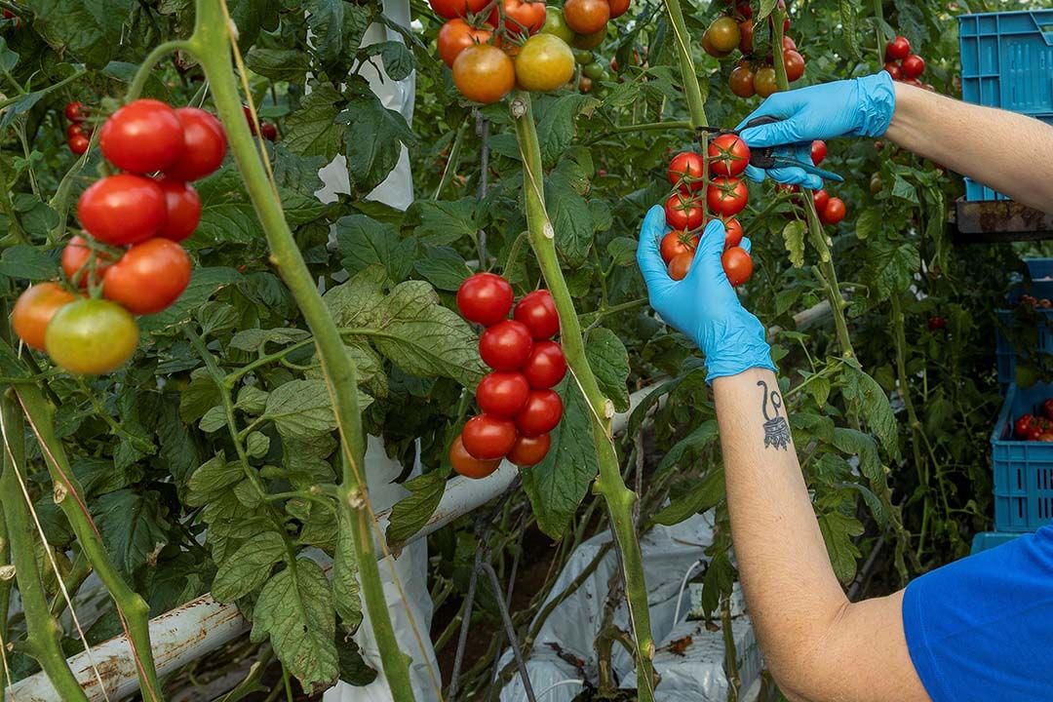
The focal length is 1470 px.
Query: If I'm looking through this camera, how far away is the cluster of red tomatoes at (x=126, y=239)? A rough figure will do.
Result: 75 cm
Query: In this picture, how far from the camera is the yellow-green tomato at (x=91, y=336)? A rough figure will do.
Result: 73 cm
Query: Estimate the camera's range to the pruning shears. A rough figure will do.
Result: 145 cm
